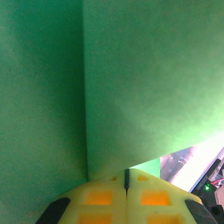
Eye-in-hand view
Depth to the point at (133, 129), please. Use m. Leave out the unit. 0.072
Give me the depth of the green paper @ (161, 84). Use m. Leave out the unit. 0.063
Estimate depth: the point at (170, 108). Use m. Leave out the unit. 0.067
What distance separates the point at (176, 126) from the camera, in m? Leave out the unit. 0.071
